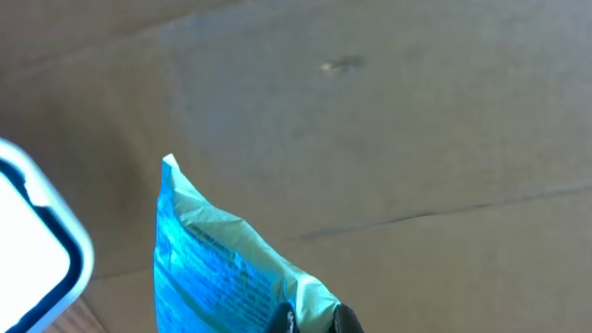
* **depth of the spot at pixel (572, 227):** 22.5 cm.
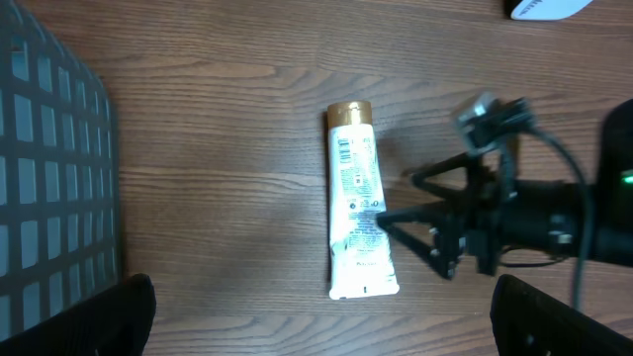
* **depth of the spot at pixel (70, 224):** 22.4 cm.
